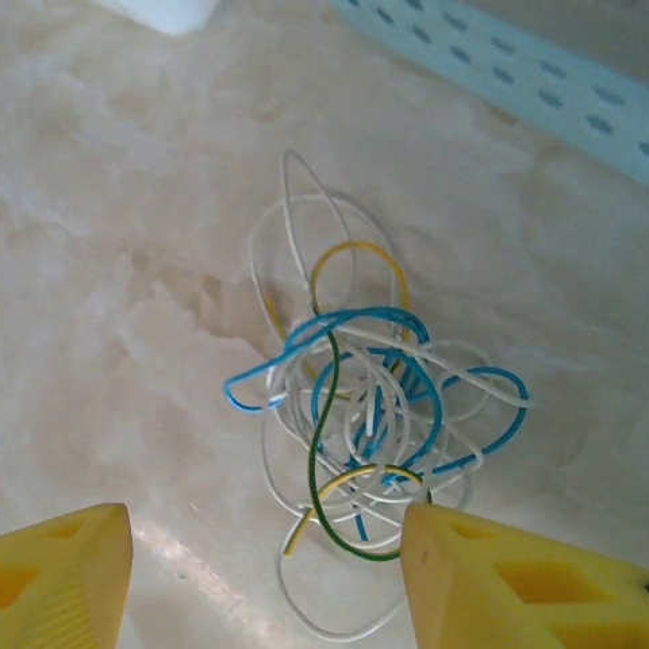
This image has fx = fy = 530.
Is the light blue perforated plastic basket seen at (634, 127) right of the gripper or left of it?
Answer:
The light blue perforated plastic basket seen at (634, 127) lies to the gripper's right.
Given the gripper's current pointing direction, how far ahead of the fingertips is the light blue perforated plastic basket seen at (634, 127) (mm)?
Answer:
The light blue perforated plastic basket seen at (634, 127) lies ahead of the gripper tips, along the gripper axis, by 67 millimetres.
